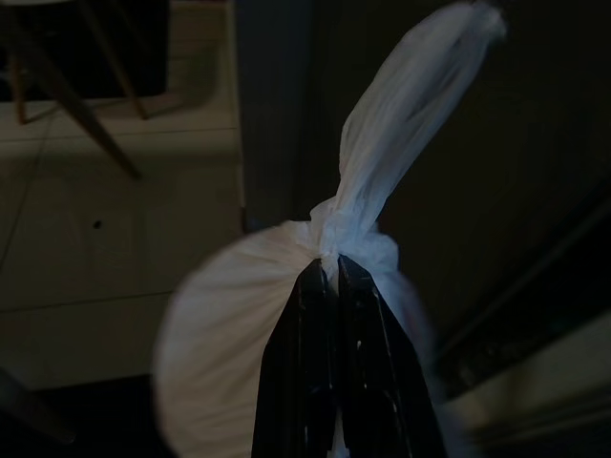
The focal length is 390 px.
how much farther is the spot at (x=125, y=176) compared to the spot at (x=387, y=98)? 940 mm
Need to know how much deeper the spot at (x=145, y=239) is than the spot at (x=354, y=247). 800 mm
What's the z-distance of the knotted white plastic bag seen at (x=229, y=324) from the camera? 127 mm
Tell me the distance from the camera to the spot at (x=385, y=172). 107 mm
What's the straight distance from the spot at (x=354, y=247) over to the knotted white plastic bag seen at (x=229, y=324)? 49 mm
